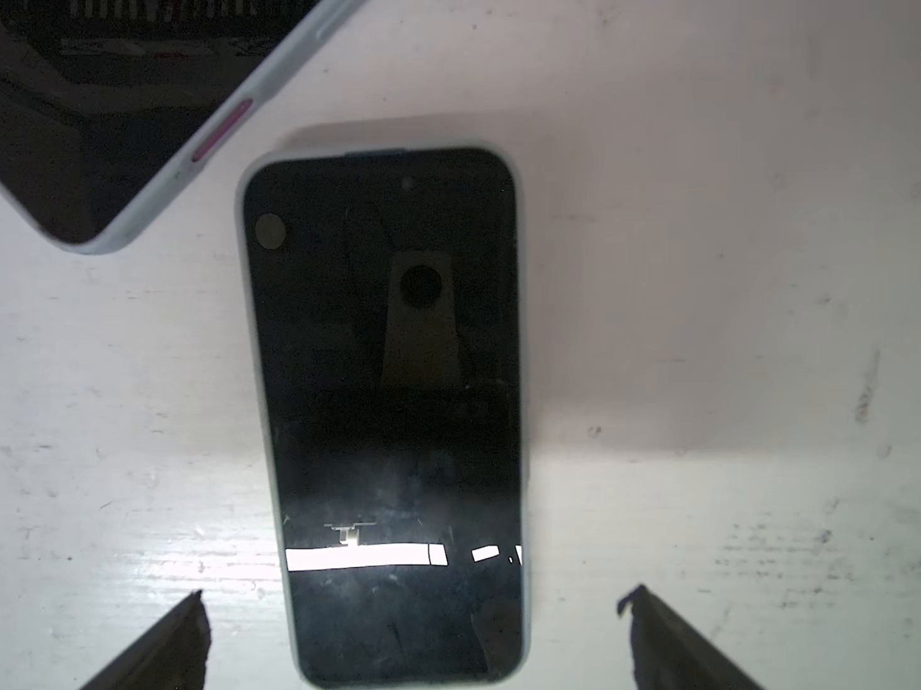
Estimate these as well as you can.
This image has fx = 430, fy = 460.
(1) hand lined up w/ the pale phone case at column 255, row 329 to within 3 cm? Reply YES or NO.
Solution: NO
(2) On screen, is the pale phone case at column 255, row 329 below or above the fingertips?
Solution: The pale phone case at column 255, row 329 appears above the fingertips in the image.
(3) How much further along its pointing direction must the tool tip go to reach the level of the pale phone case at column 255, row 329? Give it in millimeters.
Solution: Looks like 46 mm.
